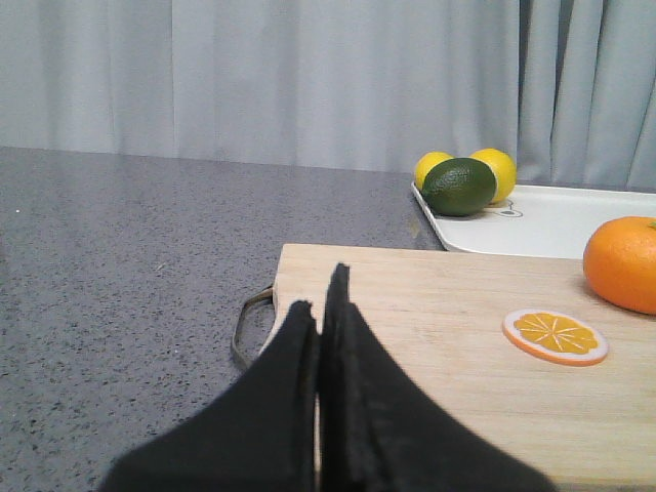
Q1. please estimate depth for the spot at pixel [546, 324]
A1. 12.1 inches from the camera.

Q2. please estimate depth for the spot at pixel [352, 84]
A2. 28.4 inches from the camera.

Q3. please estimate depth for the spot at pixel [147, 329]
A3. 12.1 inches from the camera.

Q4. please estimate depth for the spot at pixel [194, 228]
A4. 18.9 inches from the camera.

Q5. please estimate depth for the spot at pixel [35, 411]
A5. 9.2 inches from the camera.

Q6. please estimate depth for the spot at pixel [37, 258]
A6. 15.5 inches from the camera.

